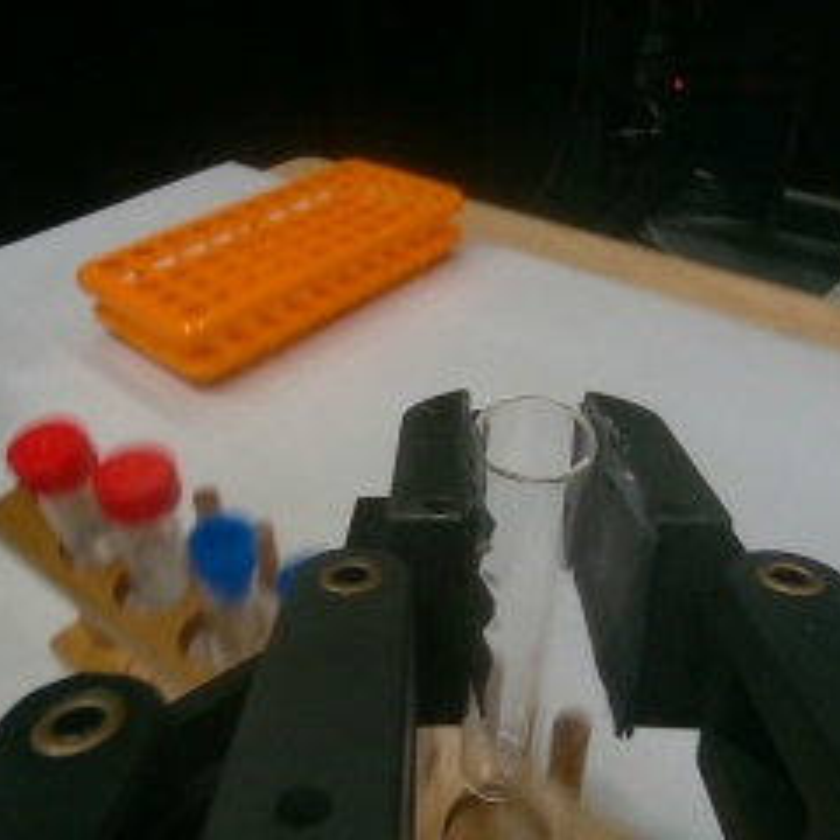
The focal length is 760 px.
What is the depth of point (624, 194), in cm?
191.0
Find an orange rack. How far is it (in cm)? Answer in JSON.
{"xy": [218, 288], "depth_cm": 44.4}
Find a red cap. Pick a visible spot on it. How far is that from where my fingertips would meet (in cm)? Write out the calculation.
Where the fingertips would meet: pixel (510, 463), depth ~ 11.2 cm
Red cap: pixel (50, 453), depth ~ 19.6 cm
Ahead = object depth - fingertip depth = 19.6 - 11.2 = 8.4 cm
Right of the fingertips ~ -11.2 cm
Down from the fingertips ~ 0.2 cm
Distance = sqrt(ahead**2 + right**2 + down**2) = sqrt(8.4**2 + (-11.2)**2 + 0.2**2) = 14.0 cm
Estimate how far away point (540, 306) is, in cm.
50.9
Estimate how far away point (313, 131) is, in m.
1.618
